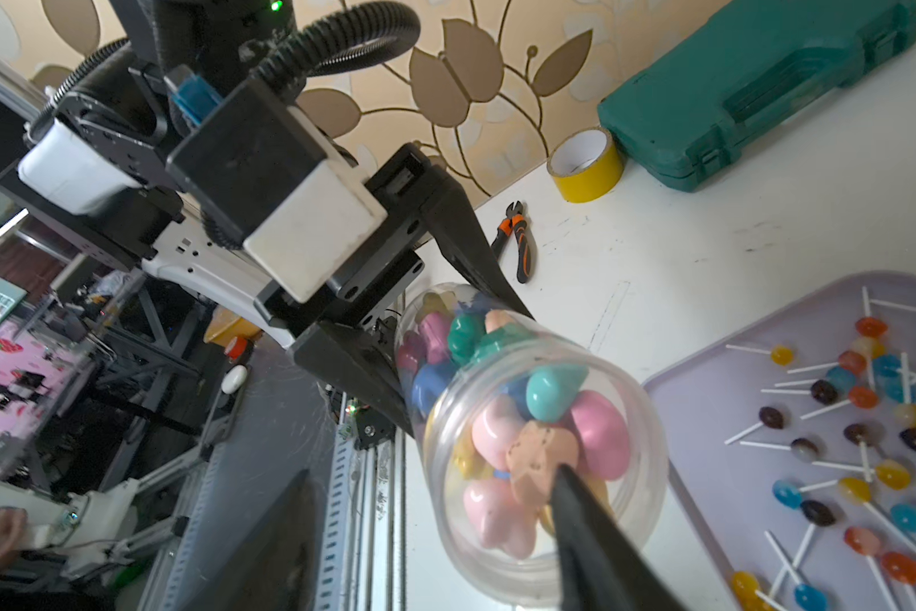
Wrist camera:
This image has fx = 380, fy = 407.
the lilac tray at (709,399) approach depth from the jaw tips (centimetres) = 18
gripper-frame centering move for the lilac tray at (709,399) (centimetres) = right 23; down 14
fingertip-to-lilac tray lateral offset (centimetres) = right 23
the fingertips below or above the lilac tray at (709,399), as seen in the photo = below
